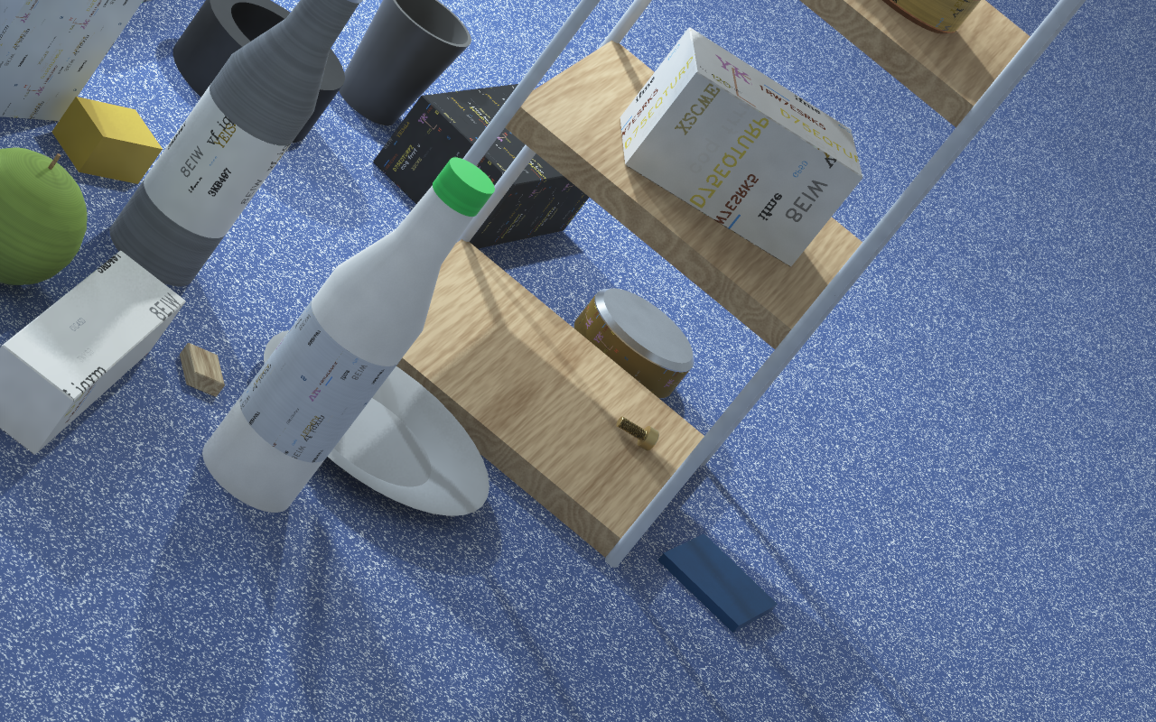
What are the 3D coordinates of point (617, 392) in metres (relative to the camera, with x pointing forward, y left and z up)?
(2.358, -0.027, -0.021)

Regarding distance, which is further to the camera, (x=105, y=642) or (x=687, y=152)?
(x=687, y=152)

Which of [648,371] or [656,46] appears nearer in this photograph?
[648,371]

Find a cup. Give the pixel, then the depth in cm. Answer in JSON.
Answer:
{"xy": [402, 57], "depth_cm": 247.9}

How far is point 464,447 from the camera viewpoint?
2.16 meters

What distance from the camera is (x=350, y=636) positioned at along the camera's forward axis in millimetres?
1922

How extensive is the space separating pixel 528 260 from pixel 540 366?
19.1 centimetres

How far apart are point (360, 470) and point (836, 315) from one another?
2.655ft

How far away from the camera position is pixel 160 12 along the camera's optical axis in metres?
2.43

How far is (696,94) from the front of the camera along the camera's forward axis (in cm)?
213.8

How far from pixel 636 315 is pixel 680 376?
54 millimetres

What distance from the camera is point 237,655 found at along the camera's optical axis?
1.83 metres

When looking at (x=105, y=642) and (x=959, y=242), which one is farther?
(x=959, y=242)

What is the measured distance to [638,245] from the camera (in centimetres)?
264.1

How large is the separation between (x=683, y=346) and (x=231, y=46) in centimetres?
38.2

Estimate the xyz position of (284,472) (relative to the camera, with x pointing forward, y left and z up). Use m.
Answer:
(1.958, 0.165, -0.063)

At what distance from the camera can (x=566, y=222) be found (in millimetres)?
2560

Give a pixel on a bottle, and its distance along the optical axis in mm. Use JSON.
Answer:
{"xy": [341, 349], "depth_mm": 1921}

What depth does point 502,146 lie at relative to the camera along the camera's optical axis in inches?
96.29
